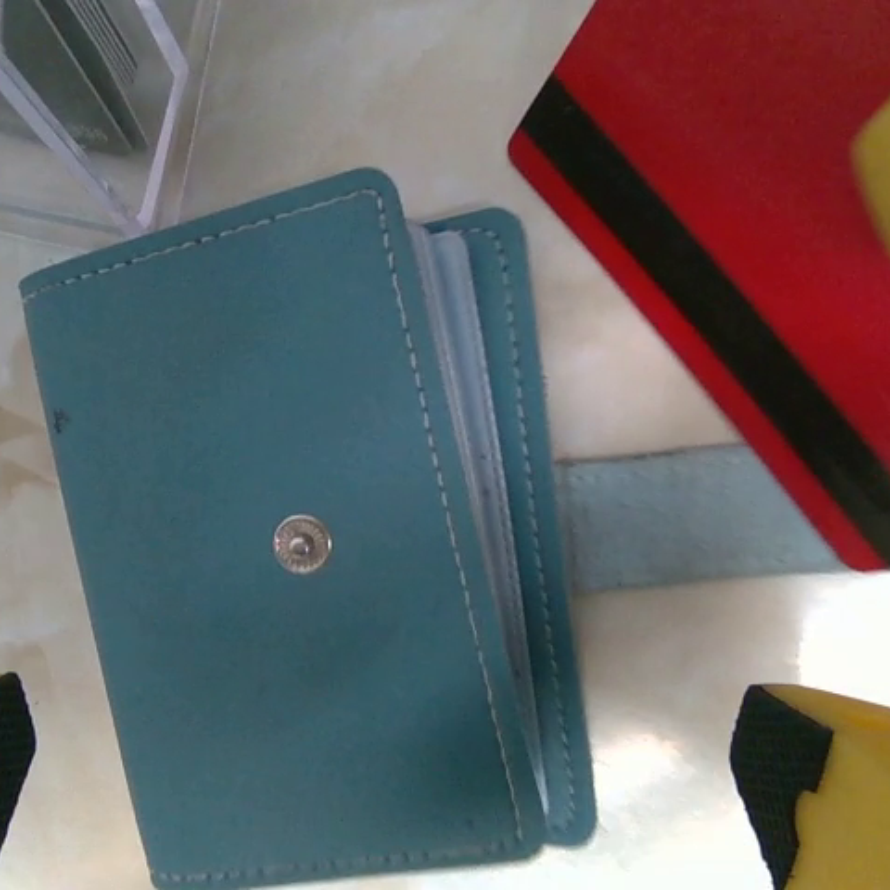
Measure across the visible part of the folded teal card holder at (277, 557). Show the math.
Physical size ~ 7.7 cm
Edges: (81, 563), (553, 499)
Size in the image = sqrt((553 - 81)**2 + (563 - 499)**2) = 476 px
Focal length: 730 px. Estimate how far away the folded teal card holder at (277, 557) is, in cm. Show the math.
Depth = focal length * physical size / size in the image = 730 * 7.7 / 476 = 11.8 cm
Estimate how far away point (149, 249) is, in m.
0.112
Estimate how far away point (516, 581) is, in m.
0.111
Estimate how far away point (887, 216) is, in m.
0.074
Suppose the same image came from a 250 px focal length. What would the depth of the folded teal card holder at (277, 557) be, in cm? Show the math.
Depth = focal length * physical size / size in the image = 250 * 7.7 / 476 = 4.0 cm
